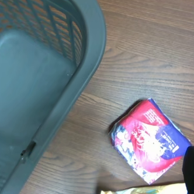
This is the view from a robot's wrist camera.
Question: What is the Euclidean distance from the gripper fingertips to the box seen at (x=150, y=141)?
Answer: 0.322 m.

